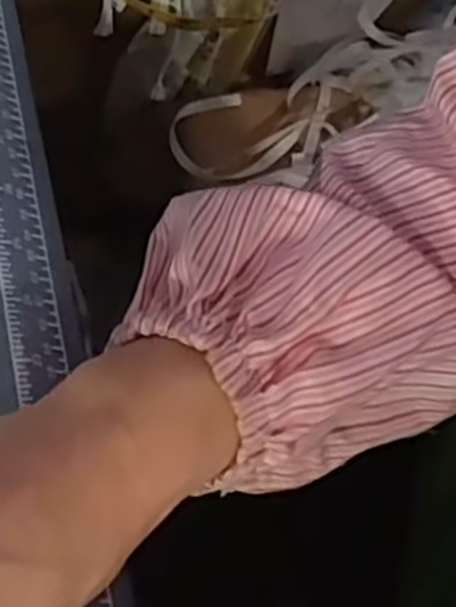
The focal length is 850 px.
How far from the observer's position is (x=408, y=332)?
288mm

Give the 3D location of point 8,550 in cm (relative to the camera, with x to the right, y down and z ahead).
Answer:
(-6.1, 6.9, 23.5)

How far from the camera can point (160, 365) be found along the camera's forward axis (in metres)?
0.276

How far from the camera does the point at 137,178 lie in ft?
2.736

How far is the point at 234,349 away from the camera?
274 mm

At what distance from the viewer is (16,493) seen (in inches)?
9.56

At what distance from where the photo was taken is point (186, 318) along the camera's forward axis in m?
0.283

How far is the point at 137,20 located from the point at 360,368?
1.351 feet

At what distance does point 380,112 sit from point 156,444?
18.73 inches

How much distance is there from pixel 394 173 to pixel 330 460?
10.6 centimetres

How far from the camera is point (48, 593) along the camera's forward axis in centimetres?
23.9

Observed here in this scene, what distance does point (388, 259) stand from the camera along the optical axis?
287 millimetres

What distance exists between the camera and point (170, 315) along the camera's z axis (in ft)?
0.943

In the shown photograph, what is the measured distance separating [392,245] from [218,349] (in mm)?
69

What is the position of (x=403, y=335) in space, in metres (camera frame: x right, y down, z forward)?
(0.056, 0.010, 0.286)

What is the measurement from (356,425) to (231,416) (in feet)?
0.201

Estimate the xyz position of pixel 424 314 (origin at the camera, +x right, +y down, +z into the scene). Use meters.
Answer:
(0.063, 0.003, 0.290)
